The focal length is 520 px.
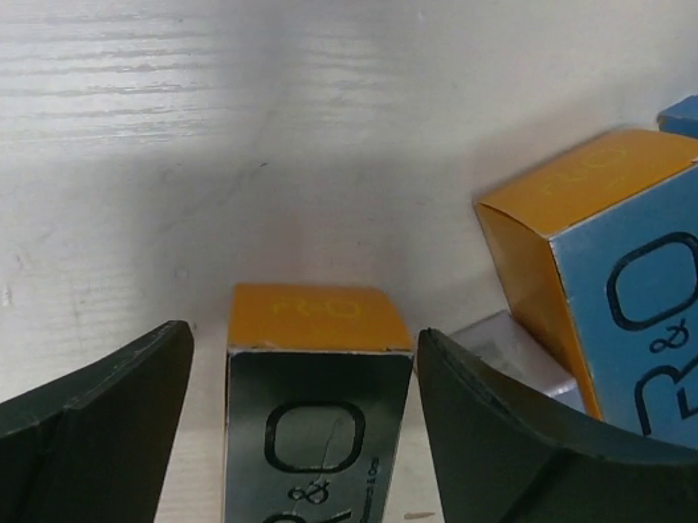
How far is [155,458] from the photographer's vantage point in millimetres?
119

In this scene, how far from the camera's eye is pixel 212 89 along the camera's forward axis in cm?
13.7

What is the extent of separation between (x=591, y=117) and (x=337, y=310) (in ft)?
0.309

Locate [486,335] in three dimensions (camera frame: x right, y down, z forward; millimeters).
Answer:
(44, 24, 170)

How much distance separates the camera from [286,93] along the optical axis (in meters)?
0.141

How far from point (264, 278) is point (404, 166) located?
5.3cm

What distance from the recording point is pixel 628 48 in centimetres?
15.2

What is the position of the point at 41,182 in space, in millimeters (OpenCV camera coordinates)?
(-84, -22, 137)

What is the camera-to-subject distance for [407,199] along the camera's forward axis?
0.157m

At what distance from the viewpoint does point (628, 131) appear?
5.96 inches

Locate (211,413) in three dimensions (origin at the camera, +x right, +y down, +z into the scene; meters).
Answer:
(-0.046, 0.051, 0.171)

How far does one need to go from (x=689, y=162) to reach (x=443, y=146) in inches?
2.36

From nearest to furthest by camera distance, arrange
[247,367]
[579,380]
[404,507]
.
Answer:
[247,367] < [579,380] < [404,507]

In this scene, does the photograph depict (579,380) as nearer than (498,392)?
No

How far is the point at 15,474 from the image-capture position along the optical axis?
6.3 centimetres

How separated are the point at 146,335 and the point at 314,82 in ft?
0.261

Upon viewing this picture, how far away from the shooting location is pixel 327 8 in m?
0.135

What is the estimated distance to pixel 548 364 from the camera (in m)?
0.149

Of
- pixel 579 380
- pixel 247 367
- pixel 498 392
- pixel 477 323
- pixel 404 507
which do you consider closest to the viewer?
pixel 498 392

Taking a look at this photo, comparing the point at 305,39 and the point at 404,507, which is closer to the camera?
the point at 305,39

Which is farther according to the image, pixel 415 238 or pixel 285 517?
pixel 415 238

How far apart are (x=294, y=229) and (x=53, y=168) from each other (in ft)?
0.223
